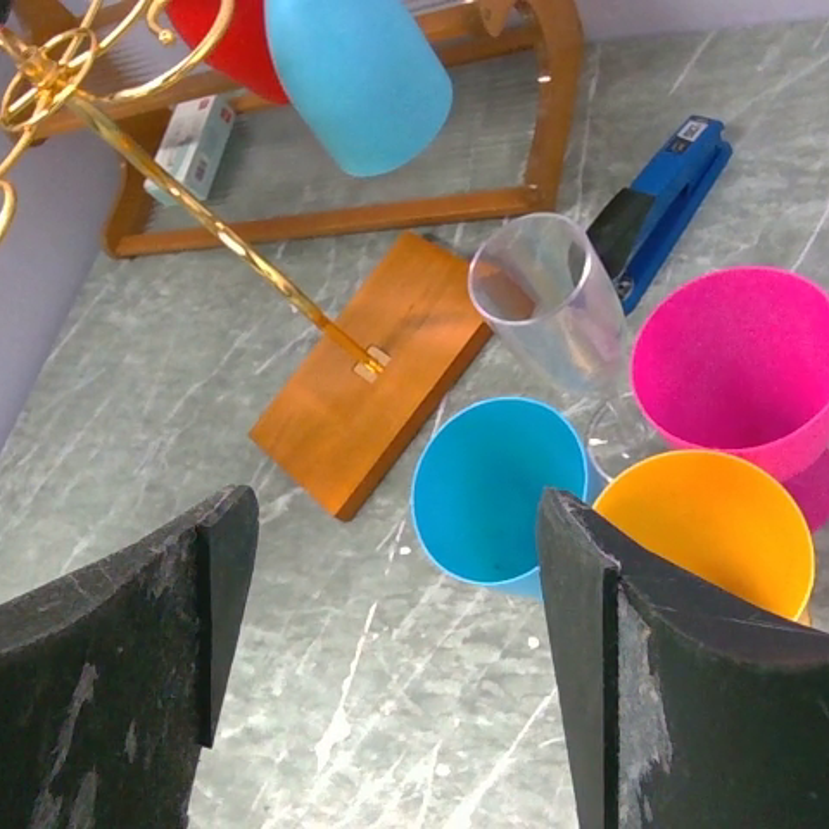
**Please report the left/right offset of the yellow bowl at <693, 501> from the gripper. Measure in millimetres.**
right: 118 mm

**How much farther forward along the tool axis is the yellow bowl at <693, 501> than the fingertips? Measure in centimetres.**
approx. 9.1 cm

